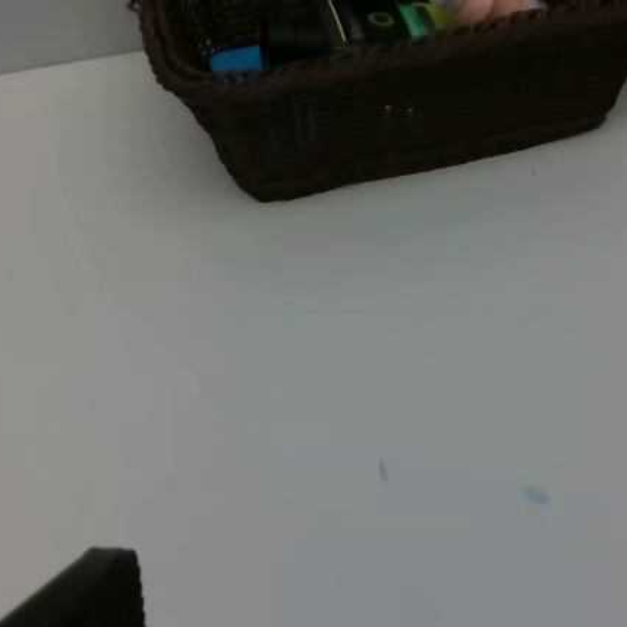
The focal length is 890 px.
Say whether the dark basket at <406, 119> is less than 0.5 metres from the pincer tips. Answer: Yes.
